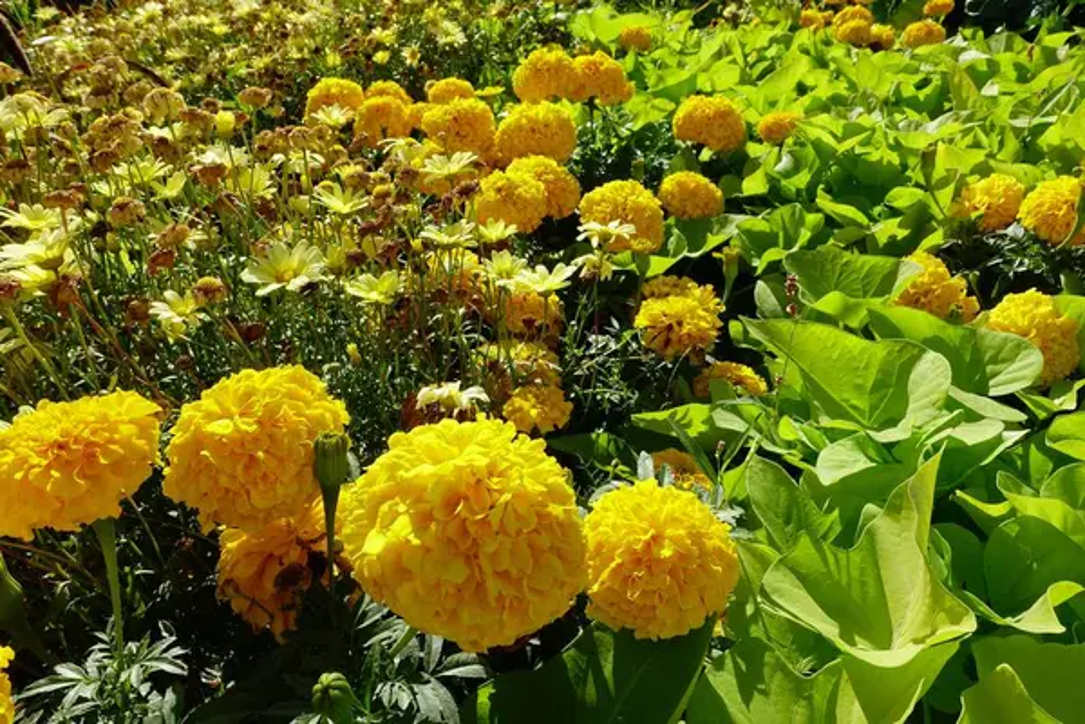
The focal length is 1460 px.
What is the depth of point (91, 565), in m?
0.77
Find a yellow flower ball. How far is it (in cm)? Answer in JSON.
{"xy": [467, 533], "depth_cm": 56.4}
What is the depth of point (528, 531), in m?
0.57
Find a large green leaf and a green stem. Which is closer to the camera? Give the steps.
Large green leaf: at (859, 373), depth ≈ 79.7 cm
Green stem: at (113, 576), depth ≈ 62.0 cm
Depths: 62.0 < 79.7
Answer: green stem
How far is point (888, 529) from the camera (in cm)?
65.5
